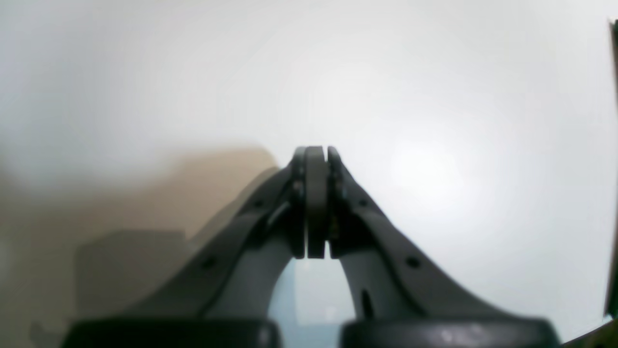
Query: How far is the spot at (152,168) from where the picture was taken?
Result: roughly 0.126m
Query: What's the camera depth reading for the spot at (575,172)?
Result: roughly 0.165m
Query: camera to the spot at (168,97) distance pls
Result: roughly 0.126m
